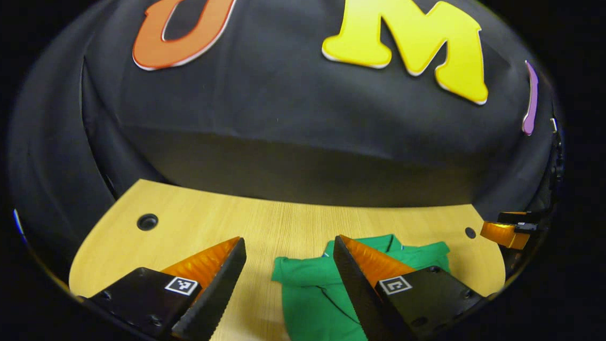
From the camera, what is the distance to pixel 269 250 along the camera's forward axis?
0.289m

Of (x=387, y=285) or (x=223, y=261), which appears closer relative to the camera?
(x=387, y=285)

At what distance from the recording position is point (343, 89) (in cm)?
20.7

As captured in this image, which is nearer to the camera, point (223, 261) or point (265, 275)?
point (223, 261)

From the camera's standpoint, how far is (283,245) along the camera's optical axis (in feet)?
0.989

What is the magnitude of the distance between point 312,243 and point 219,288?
0.272 metres

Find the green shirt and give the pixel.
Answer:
(327, 296)

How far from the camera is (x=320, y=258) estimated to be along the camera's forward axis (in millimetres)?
276

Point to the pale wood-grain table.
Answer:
[279,221]

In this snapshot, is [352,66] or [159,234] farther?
[159,234]

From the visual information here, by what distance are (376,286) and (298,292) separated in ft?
0.782

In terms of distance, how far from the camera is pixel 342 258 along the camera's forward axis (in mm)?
117

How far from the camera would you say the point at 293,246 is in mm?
301

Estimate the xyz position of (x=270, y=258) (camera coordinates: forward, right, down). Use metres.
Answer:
(0.275, -0.059, 0.184)

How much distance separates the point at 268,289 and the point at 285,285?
33mm

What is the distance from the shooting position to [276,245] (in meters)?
0.298

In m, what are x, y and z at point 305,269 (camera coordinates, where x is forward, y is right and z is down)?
(0.252, 0.006, 0.195)

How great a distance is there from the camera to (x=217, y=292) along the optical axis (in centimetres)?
6.0

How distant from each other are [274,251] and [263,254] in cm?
2.3
